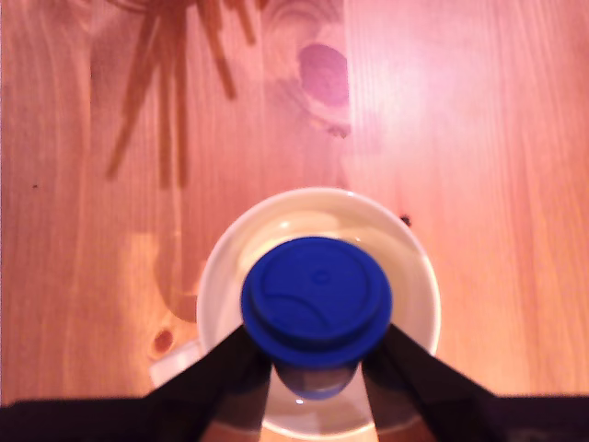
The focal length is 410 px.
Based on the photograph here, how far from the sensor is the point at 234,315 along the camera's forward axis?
0.156 meters

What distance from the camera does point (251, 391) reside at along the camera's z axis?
0.096 meters

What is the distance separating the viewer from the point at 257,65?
230 millimetres

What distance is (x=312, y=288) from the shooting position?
9.3cm

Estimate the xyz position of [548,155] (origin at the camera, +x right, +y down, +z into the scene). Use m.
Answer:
(0.136, -0.038, 0.227)

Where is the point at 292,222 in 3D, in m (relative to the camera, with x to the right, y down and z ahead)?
(-0.002, -0.001, 0.153)

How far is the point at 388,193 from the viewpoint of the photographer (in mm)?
224

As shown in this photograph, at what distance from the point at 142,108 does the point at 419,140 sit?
0.498 feet

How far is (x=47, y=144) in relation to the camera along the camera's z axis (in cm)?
22.4

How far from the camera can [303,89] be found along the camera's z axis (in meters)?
0.229

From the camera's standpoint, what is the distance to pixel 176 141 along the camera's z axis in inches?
8.86

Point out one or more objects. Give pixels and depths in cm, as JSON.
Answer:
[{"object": "coffee capsule", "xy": [316, 302], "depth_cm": 9.0}, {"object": "empty coffee cup", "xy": [418, 277], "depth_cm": 14.5}]

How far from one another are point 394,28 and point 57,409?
23.9cm

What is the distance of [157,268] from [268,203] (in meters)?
0.104

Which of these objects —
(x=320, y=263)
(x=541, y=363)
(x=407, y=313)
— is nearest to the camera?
(x=320, y=263)

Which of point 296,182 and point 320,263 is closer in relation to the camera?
point 320,263

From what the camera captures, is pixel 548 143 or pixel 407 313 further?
pixel 548 143

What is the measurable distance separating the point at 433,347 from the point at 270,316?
0.245ft
